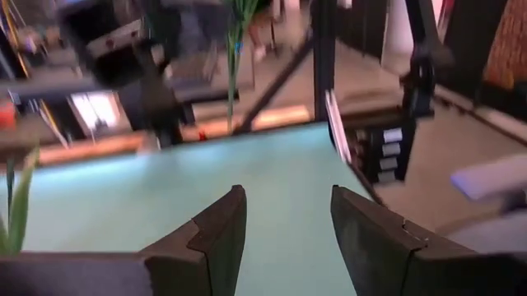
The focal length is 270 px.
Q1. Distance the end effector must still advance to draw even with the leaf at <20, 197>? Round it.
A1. 7 cm

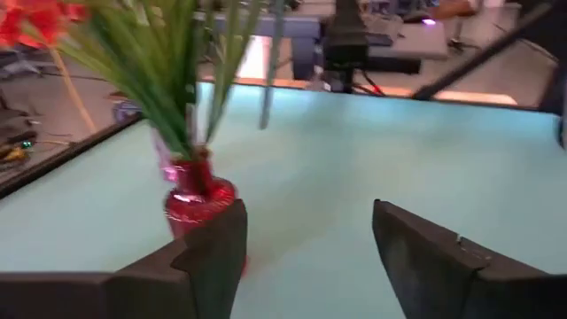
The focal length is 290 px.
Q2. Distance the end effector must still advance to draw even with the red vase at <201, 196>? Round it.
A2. 10 cm

